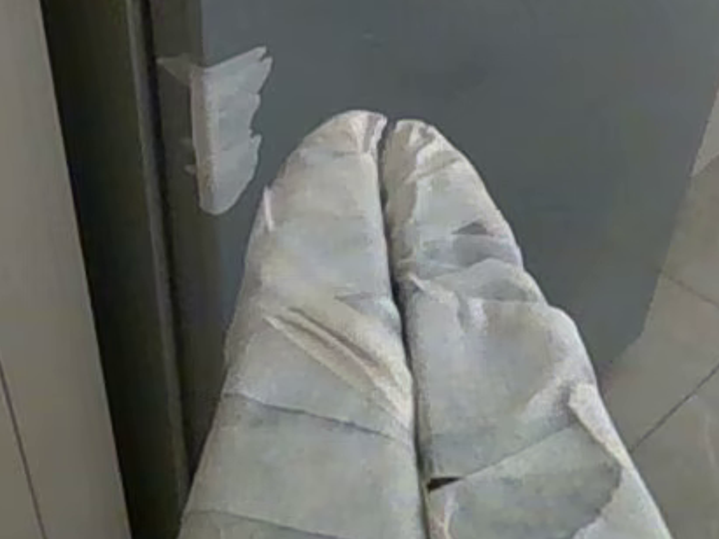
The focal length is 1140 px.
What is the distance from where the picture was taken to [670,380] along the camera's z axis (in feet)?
4.497

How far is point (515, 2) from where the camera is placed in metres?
0.773

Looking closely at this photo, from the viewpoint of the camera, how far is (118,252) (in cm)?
73.5

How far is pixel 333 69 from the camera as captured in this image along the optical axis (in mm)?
661

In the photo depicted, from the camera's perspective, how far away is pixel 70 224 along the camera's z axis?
28.29 inches

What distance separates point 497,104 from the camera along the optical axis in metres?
0.828

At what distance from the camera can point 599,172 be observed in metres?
1.041

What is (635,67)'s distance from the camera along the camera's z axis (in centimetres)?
97.9

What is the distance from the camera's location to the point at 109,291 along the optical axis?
77.3cm
